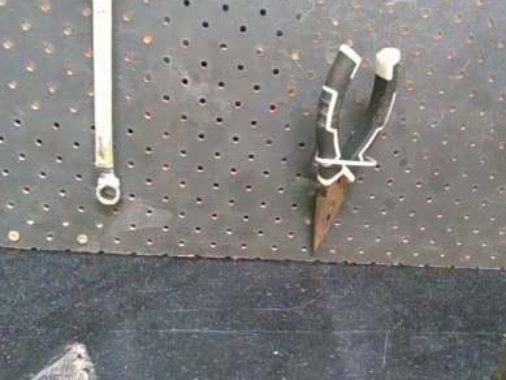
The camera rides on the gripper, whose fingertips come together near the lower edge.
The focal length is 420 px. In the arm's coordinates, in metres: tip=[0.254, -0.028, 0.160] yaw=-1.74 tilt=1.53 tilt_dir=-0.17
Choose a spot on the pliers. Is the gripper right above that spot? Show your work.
Pliers: at (327, 134)
Spot straight below the gripper: below the picture
Error right in the picture ≈ 0.019 m
Error up in the picture ≈ 0.214 m
Picture right, in the arm's axes = (cos(yaw), sin(yaw)) = (cos(-1.74), sin(-1.74)) = (-0.168, -0.986)
Picture up, in the arm's axes = (-sin(yaw), cos(yaw)) = (0.986, -0.168)
Move = error right × picture right + error up × picture up = 0.019 × (-0.168, -0.986) + 0.214 × (0.986, -0.168) = (0.208, -0.055) m
New position = tip + move = (0.254, -0.028) + (0.208, -0.055) = (0.462, -0.083) m
Length of the move = √(0.208² + (-0.055)²) = 0.215 m
Lined up (within 0.02 m)? 0.215 ≥ 0.02, so no
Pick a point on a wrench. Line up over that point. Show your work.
Wrench: at (106, 86)
Spot straight below the gripper: below the picture
Error right in the picture ≈ -0.140 m
Error up in the picture ≈ 0.225 m
Picture right, in the arm's axes = (cos(yaw), sin(yaw)) = (cos(-1.74), sin(-1.74)) = (-0.168, -0.986)
Picture up, in the arm's axes = (-sin(yaw), cos(yaw)) = (0.986, -0.168)
Move = error right × picture right + error up × picture up = -0.140 × (-0.168, -0.986) + 0.225 × (0.986, -0.168) = (0.245, 0.100) m
New position = tip + move = (0.254, -0.028) + (0.245, 0.100) = (0.499, 0.072) m
Length of the move = √(0.245² + 0.100²) = 0.265 m
Lined up before moving (within 0.02 m)? 0.265 ≥ 0.02, so no
